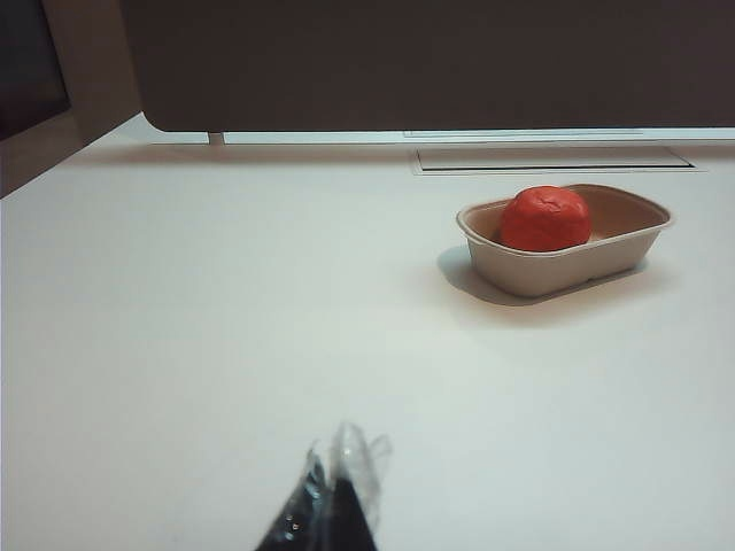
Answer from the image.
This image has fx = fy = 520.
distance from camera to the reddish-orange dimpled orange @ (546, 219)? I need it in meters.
roughly 0.425 m
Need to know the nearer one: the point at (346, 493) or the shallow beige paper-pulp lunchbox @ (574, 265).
the point at (346, 493)
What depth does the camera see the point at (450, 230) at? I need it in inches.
roughly 21.7 in
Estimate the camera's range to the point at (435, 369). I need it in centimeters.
roughly 35.5 cm
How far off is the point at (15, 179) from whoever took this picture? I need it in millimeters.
roughly 2774 mm
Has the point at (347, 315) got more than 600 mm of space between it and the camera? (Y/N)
N
